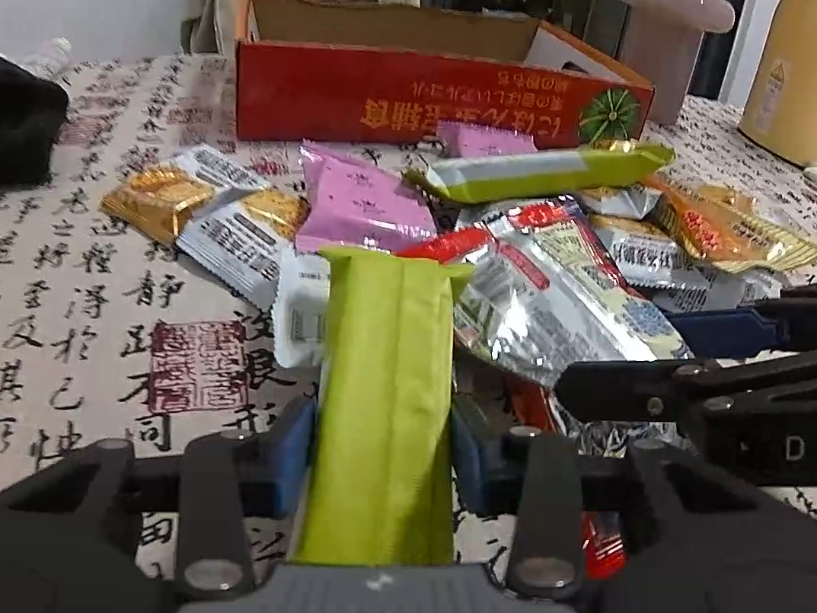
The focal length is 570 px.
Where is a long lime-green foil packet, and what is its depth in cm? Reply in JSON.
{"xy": [381, 476], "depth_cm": 12.8}
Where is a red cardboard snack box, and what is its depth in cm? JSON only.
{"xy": [321, 70], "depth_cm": 35.8}
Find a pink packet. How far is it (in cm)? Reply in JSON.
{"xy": [363, 205], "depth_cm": 26.2}
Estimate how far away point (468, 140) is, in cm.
37.3
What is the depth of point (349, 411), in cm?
13.8
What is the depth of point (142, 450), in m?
0.17
